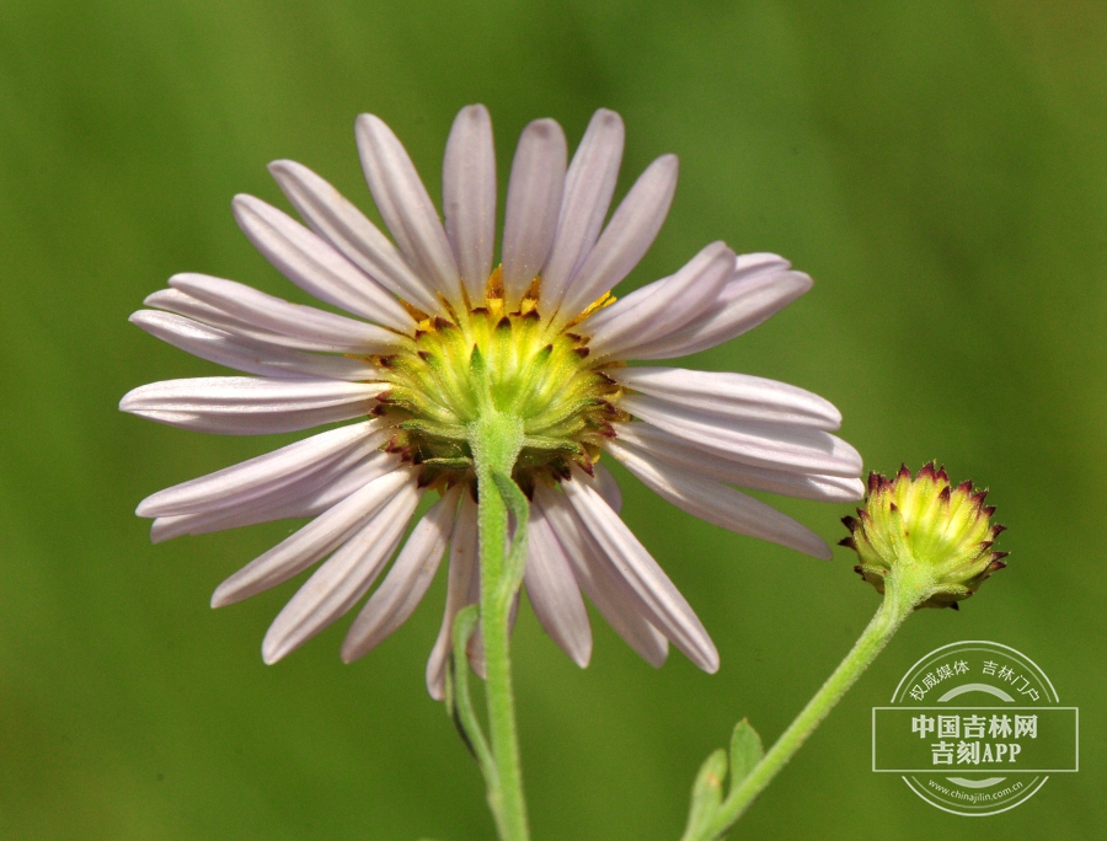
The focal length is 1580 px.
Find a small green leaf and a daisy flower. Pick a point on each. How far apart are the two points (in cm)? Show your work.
Small green leaf: pixel (744, 751), depth ~ 7.3 cm
Daisy flower: pixel (525, 376), depth ~ 8.2 cm
Offset across the image ~ 2.0 cm
Depth offset = 8.2 - 7.3 = 0.9 cm
Total distance = sqrt(offset across the image**2 + depth offset**2) = sqrt(2.0**2 + 0.9**2) = 2.2 cm
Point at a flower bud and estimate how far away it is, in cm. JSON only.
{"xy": [925, 535], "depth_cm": 8.1}
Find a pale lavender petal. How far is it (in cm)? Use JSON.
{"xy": [250, 403], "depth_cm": 8.2}
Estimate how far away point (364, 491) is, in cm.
8.6
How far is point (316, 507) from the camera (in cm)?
8.6
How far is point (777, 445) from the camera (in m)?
0.080
